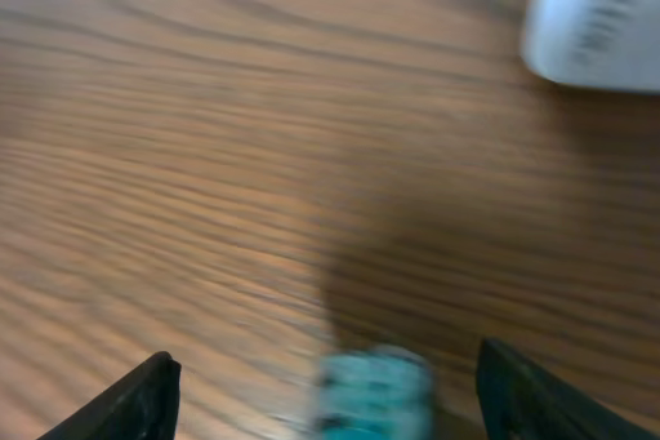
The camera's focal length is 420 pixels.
Which way, and how far, should the hand shift sideways to be centered on the bottle seen at (638, 45)? (in centimetres)
Looks like 9.8 centimetres right.
With 10 centimetres more along my pointing direction, would I still be short of the bottle seen at (638, 45)? Reply YES or NO.
NO
wrist cam says up or down from the gripper axis for the bottle seen at (638, 45)?
Up, in its own frame.
